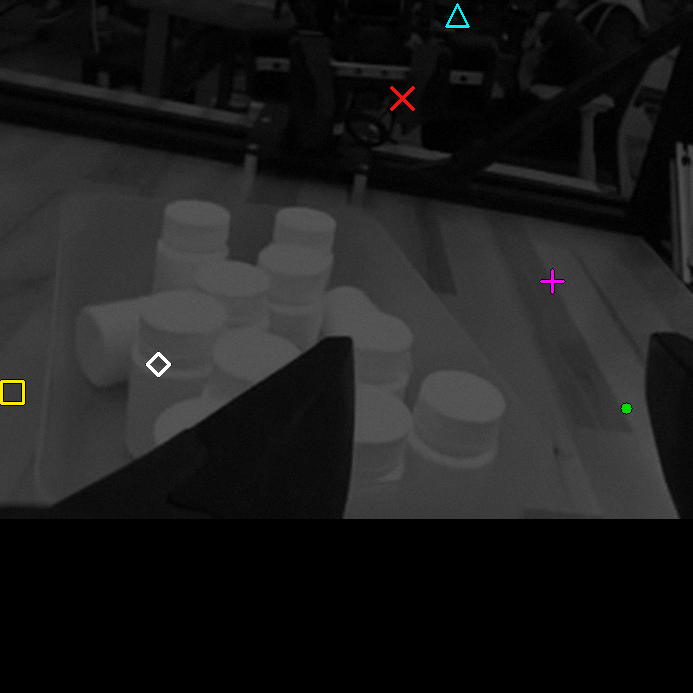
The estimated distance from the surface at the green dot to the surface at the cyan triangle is thirty-three centimetres.
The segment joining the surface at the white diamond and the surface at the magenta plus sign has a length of thirty-eight centimetres.
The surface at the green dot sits forty-five centimetres from the camera.
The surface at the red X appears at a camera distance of fifty-seven centimetres.
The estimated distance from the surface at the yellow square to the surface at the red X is thirty-three centimetres.
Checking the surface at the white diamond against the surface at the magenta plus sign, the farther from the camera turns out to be the surface at the magenta plus sign.
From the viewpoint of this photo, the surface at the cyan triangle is fifty-eight centimetres away.
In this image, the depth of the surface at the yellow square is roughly thirty-eight centimetres.
